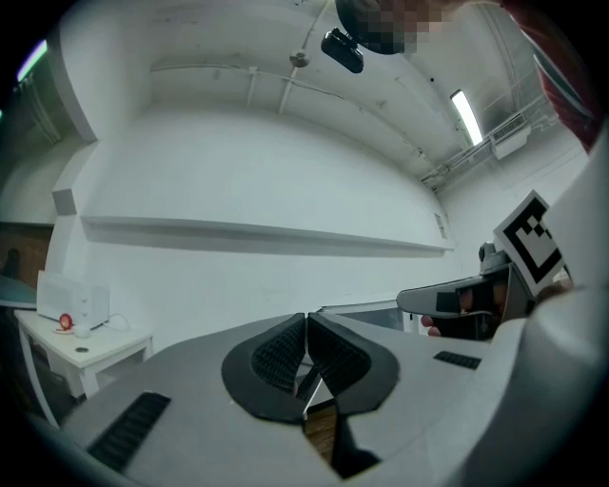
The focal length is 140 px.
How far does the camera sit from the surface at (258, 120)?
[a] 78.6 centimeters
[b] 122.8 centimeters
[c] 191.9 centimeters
b
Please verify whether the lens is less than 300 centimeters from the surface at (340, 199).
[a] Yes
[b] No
a
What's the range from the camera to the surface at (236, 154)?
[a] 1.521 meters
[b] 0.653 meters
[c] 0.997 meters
c
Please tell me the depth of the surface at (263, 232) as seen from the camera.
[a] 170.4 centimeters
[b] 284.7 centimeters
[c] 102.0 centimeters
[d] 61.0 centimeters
c
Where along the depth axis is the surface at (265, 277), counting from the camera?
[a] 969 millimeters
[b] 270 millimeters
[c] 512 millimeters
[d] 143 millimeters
a
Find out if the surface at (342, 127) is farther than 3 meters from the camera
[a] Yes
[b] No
b
